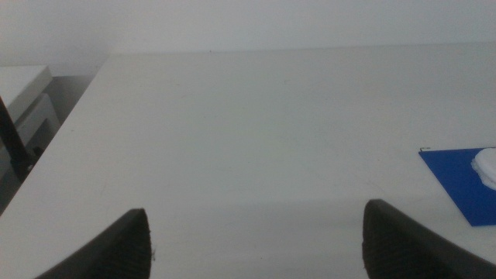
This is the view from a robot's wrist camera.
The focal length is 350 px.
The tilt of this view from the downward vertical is 56 deg.
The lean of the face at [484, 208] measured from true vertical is 89 deg.
